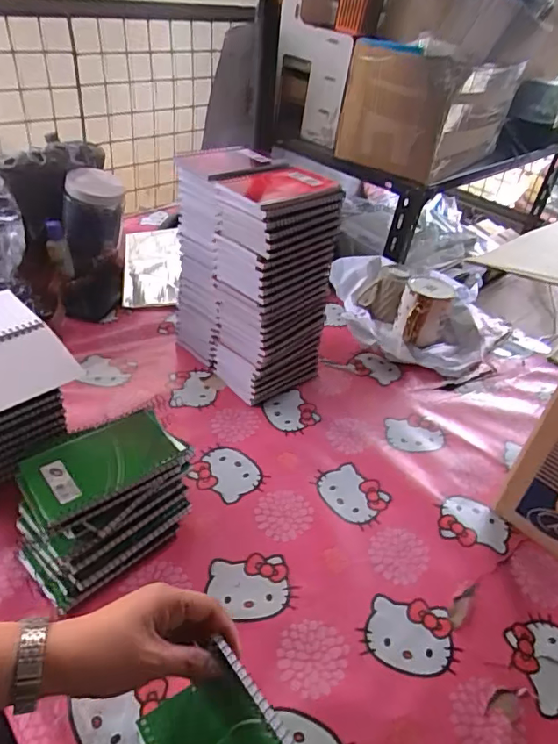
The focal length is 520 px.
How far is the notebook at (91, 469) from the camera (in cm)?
50.5
